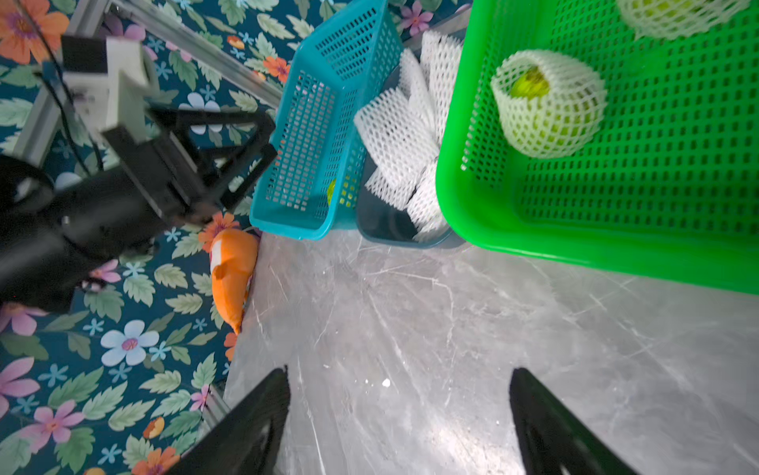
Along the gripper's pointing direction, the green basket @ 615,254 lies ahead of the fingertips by 71 mm.
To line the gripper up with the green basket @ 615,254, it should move 128 mm to the right and 8 mm up.
